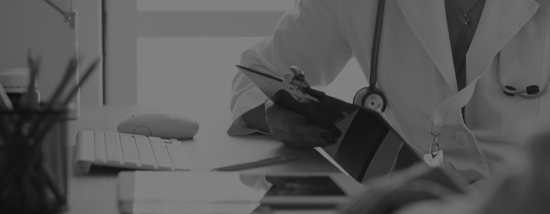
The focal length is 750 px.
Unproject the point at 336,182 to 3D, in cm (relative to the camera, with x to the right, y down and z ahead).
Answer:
(7, 9, 88)

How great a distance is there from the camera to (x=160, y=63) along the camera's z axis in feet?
11.3

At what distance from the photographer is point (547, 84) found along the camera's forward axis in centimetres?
134

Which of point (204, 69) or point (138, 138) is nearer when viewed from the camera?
point (138, 138)

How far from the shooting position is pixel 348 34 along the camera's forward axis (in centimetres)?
155

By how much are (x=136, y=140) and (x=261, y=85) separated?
0.22 metres

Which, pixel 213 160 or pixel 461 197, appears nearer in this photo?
pixel 461 197

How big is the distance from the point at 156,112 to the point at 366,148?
17.9 inches

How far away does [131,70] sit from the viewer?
340 cm

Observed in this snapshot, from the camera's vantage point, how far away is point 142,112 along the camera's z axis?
1570 mm

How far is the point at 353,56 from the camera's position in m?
1.67

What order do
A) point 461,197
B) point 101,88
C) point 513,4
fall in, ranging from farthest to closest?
point 101,88, point 513,4, point 461,197

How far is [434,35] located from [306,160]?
1.47 feet

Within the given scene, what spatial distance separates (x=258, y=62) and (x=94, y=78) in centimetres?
185

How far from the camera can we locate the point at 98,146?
3.39ft

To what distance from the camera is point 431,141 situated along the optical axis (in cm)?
138

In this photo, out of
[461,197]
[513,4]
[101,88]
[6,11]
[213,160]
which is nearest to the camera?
[461,197]

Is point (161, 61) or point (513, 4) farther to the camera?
point (161, 61)

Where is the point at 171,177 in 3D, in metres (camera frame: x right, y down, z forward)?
(-0.12, 0.08, 0.88)

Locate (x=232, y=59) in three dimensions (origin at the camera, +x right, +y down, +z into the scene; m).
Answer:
(-0.20, -0.22, 3.52)

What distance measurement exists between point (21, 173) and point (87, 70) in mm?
112

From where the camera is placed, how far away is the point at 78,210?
0.74 m

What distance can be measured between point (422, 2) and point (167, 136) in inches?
21.8
